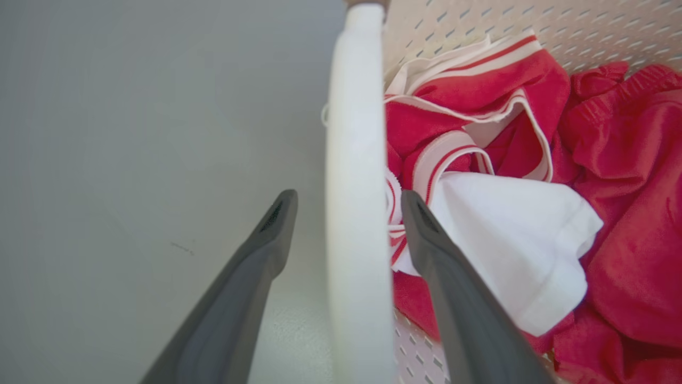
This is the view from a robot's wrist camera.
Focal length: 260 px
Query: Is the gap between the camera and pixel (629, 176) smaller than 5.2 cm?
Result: no
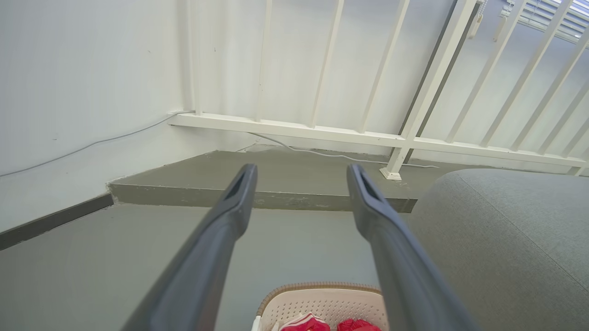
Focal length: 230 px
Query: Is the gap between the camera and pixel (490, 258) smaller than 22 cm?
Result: no
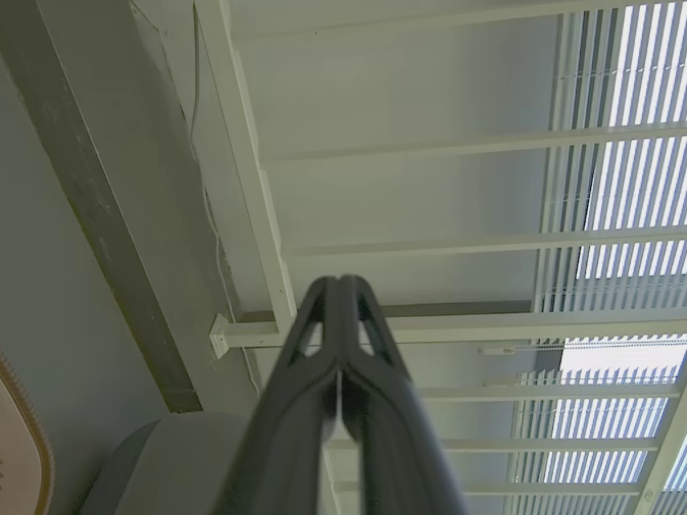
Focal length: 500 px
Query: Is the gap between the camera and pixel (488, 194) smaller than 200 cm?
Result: yes
